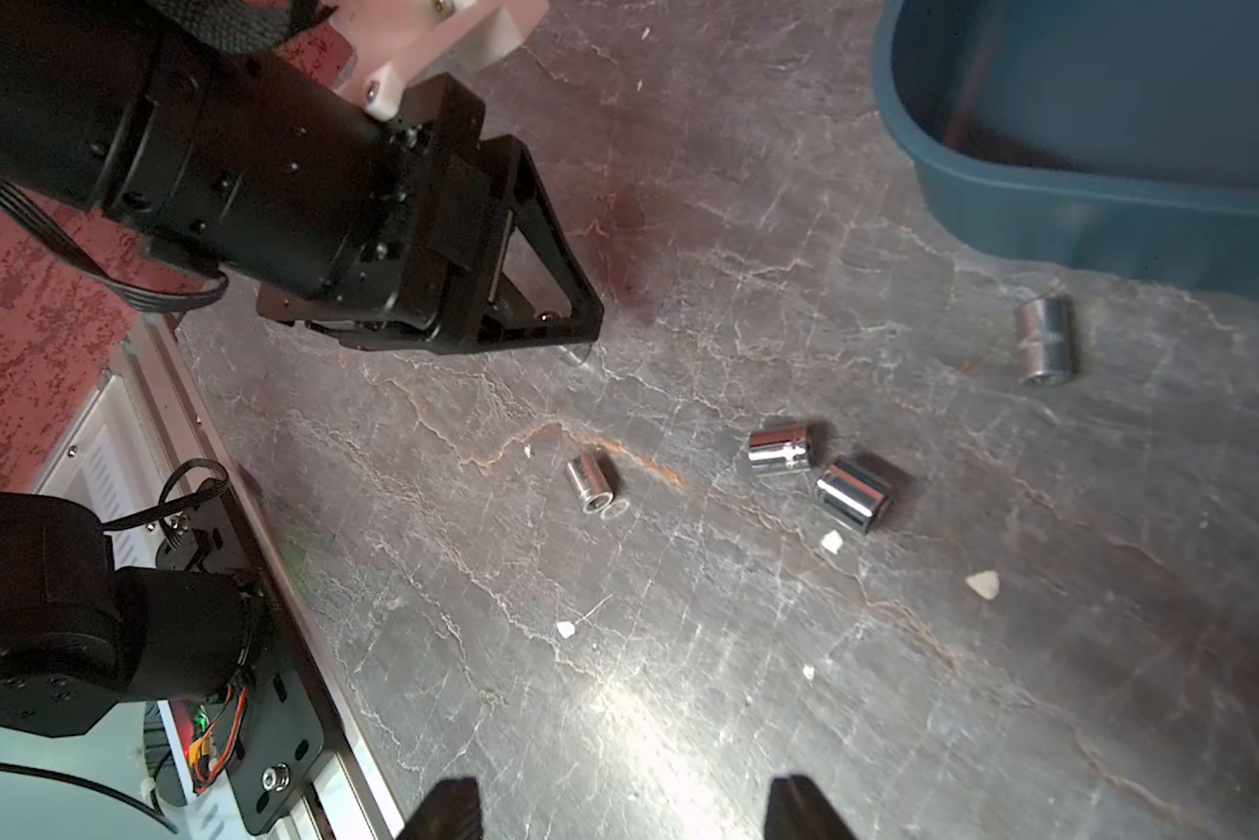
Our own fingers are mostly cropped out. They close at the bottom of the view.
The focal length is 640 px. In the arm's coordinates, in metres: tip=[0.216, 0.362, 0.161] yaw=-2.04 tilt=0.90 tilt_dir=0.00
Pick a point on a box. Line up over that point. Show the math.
Box: at (1231, 220)
Going straight down, the gripper lands at: (826, 738)
Gap right in the image ~ 0.114 m
Gap up in the image ~ 0.115 m
Image right, in the arm's axes = (cos(yaw), sin(yaw)) = (cos(-2.04), sin(-2.04)) = (-0.452, -0.892)
Image up, in the arm's axes = (-sin(yaw), cos(yaw)) = (0.892, -0.452)
Move = gap right * image right + gap up * image up = 0.114 * (-0.452, -0.892) + 0.115 * (0.892, -0.452) = (0.051, -0.154) m
New position = tip + move = (0.216, 0.362) + (0.051, -0.154) = (0.267, 0.208) m
Distance to move = sqrt(0.051**2 + (-0.154)**2) = 0.162 m
Lined up before the move (within 0.02 m)? 0.162 >= 0.02, so no
